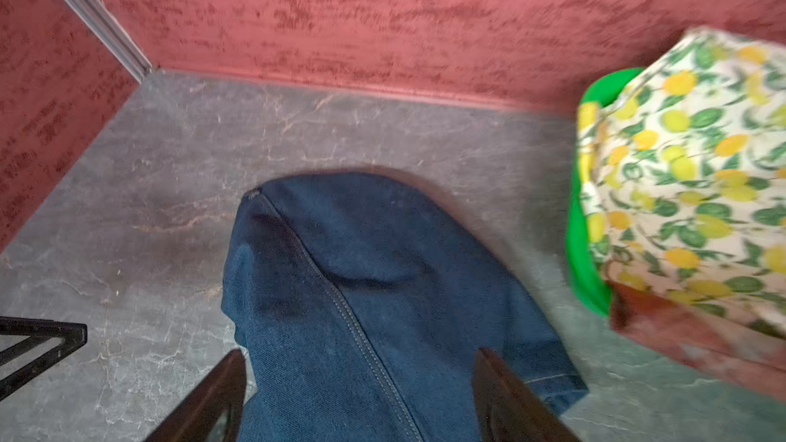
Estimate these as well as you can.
**Would turning the camera to the left make the green basket at column 592, row 290 drift toward the edge of the frame?**
yes

**For a person standing where the camera is and facing the same way, which hand, right or left, is farther from the green basket at column 592, row 290?**
left

